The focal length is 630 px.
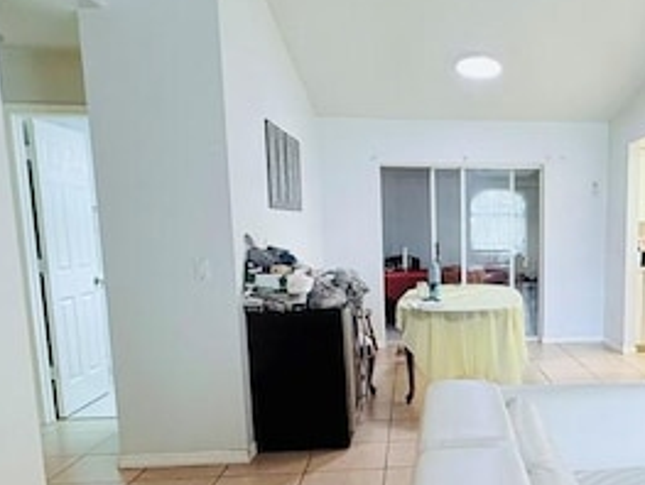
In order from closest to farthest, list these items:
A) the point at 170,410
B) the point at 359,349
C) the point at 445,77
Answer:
the point at 170,410, the point at 359,349, the point at 445,77

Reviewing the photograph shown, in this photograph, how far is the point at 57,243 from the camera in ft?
15.8

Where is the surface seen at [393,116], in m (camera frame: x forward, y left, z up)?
(6.55, -0.80, 1.25)

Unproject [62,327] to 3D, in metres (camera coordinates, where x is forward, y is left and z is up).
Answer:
(4.88, 1.63, -0.62)

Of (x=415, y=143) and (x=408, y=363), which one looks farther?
(x=415, y=143)

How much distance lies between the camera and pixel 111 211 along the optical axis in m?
3.69

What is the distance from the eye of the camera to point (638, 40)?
461 centimetres

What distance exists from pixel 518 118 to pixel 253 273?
371 cm

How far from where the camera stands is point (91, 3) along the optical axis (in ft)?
12.0

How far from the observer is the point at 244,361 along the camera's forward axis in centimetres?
371

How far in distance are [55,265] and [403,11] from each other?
2943mm

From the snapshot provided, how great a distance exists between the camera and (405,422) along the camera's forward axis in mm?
4173

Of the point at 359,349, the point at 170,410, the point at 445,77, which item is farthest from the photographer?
the point at 445,77

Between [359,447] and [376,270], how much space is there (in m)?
3.14

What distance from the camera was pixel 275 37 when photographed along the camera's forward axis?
5007 millimetres

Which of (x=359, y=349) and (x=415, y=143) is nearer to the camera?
(x=359, y=349)

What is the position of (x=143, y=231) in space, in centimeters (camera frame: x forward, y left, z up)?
(367, 84, 3)

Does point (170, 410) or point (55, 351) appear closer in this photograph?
point (170, 410)

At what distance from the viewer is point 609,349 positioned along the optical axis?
5882 mm

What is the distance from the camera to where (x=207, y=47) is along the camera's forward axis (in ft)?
11.8

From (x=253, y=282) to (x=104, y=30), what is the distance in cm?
142

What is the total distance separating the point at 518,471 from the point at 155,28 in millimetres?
3035

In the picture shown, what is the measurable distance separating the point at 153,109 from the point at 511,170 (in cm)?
403
